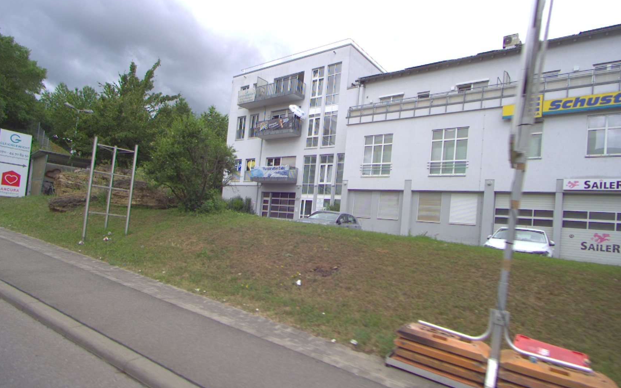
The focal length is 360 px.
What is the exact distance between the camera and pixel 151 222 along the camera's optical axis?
9.44m

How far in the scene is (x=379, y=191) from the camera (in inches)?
1033

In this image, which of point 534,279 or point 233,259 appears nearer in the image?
point 534,279

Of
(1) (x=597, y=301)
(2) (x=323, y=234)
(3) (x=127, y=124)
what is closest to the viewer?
(1) (x=597, y=301)

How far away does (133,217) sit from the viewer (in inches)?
398

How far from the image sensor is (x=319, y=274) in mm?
6146

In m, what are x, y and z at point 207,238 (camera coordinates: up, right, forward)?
(-0.96, -2.30, 7.89)

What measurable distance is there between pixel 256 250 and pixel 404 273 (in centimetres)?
294

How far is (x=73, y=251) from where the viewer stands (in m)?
7.38

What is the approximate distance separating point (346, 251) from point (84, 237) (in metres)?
6.12

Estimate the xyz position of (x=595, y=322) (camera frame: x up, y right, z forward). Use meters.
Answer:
(-1.57, 3.61, 4.57)

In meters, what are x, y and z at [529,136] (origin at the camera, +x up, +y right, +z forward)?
(0.51, 2.06, 3.45)

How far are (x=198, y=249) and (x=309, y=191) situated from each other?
1031 inches

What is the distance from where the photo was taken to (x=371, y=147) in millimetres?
27004

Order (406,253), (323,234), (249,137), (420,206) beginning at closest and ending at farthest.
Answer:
(406,253), (323,234), (420,206), (249,137)

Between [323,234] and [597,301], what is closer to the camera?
[597,301]

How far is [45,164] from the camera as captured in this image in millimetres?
16542

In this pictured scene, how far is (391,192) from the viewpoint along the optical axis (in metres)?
25.7

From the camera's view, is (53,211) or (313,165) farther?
(313,165)

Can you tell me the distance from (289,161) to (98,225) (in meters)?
24.9

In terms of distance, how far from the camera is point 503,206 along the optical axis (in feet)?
69.9

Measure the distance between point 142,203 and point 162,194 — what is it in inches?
24.9

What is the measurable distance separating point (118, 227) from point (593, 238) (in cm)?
2169
